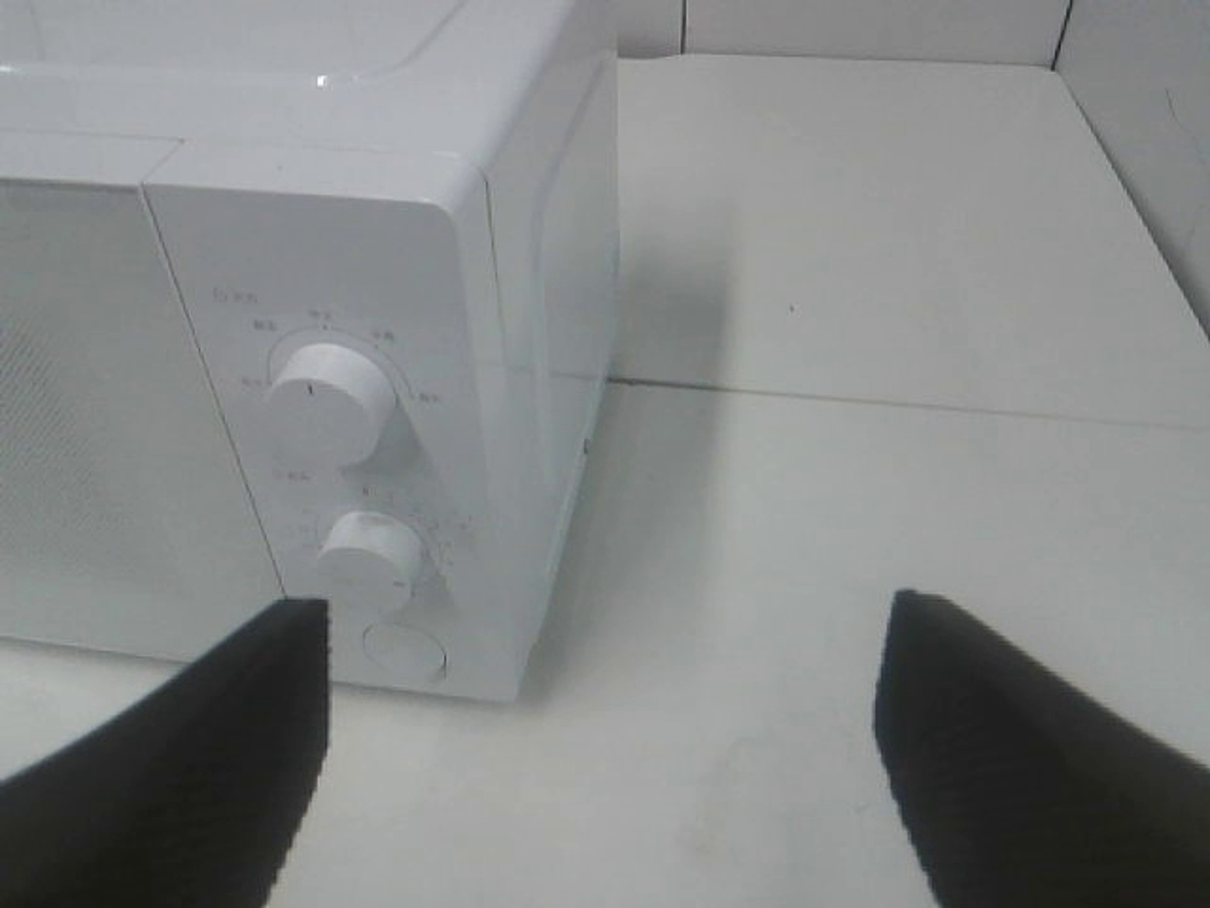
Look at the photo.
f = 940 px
Q1. Starting from the middle of the photo, should the arm slide left or right to touch the microwave @ [309, 235]?
A1. left

Q2. Suppose the image is mirrored so that its top and bottom trade places. Is the smooth round white knob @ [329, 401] then on the left or right side?
A2. left

